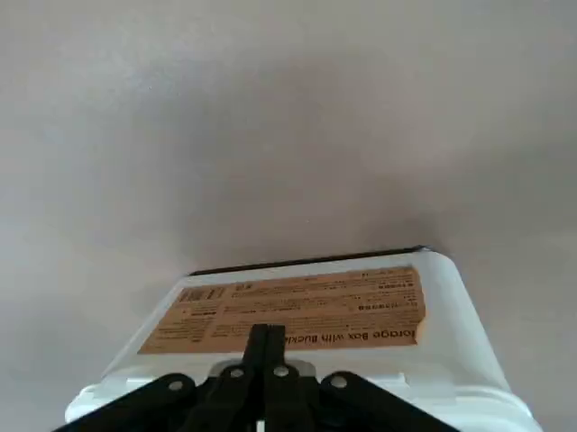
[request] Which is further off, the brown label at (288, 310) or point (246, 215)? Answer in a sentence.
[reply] The farther one is point (246, 215).
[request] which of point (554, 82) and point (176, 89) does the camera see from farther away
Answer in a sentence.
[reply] The farther one is point (176, 89).
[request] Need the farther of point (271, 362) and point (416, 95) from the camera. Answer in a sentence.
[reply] That would be point (416, 95).
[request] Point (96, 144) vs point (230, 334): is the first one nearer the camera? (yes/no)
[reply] no
